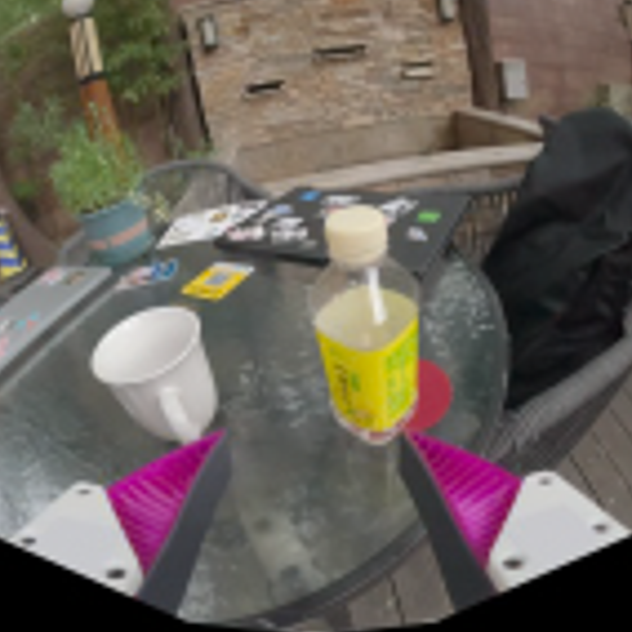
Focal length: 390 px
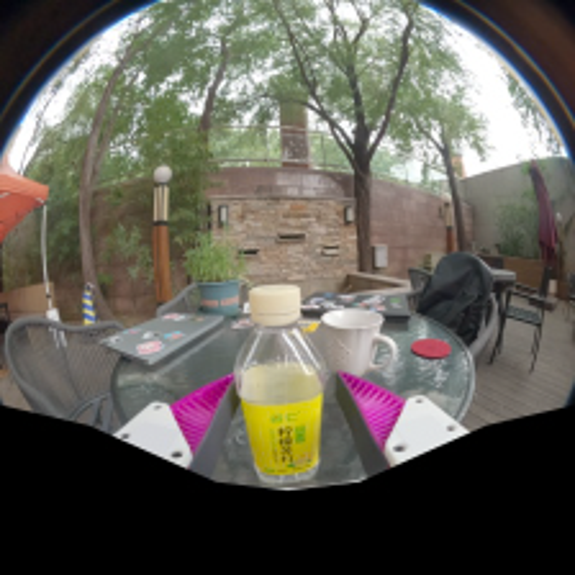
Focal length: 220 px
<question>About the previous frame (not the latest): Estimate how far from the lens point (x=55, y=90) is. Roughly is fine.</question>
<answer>2.1 m from the camera.</answer>
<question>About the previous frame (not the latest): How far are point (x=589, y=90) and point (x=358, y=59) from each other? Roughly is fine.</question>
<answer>It comes to 2.6 m.</answer>
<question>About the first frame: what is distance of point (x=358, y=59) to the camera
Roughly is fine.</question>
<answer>It's roughly 2.8 m from the lens.</answer>
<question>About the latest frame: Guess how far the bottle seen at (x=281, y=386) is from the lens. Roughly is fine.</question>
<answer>Its depth is about 0.1 m.</answer>
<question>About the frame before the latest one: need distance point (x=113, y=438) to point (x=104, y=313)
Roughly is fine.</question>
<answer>Somewhere around 0.2 m.</answer>
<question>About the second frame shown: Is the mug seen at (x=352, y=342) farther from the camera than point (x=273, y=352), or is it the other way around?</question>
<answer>The mug seen at (x=352, y=342) is more distant.</answer>
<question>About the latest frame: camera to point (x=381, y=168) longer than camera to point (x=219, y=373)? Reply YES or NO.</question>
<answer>YES</answer>
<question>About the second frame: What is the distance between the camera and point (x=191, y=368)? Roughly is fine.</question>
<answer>Close to 0.3 m.</answer>
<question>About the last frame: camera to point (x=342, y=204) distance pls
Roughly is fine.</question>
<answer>Looks like 3.7 m.</answer>
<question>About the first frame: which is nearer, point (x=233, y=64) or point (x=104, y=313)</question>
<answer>Going with point (x=104, y=313).</answer>
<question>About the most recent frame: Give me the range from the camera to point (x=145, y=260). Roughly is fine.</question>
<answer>2.2 m or so.</answer>
